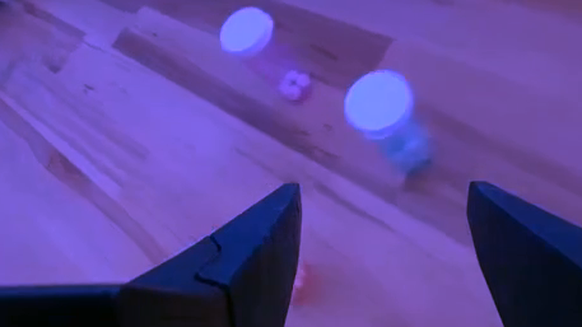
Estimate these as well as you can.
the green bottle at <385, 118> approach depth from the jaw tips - 6 cm
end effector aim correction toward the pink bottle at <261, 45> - left: 6 cm, then up: 2 cm
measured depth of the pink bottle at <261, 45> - 20 cm
